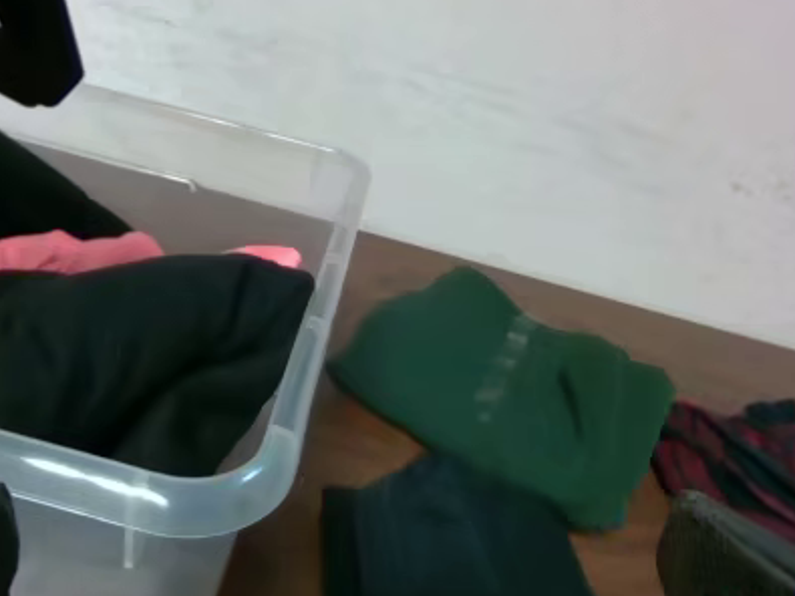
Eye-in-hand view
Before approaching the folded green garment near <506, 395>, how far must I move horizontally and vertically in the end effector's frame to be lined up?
Right 9.1 cm; down 12.4 cm
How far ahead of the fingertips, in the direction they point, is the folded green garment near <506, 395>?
Approximately 23.2 cm
